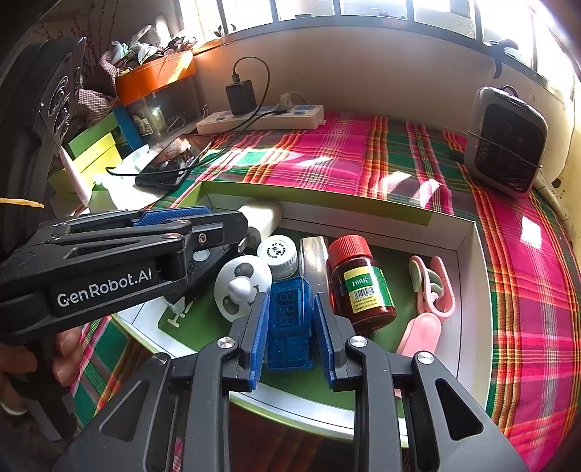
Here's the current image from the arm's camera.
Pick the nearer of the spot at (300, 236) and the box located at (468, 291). The box located at (468, 291)
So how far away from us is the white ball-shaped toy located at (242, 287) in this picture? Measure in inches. ~5.1 inches
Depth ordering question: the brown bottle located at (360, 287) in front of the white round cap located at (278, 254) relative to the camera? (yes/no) Yes
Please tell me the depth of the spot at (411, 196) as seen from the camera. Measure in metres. ~0.202 metres
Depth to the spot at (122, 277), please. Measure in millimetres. ~49 millimetres
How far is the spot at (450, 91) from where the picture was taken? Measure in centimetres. ~26.1 centimetres
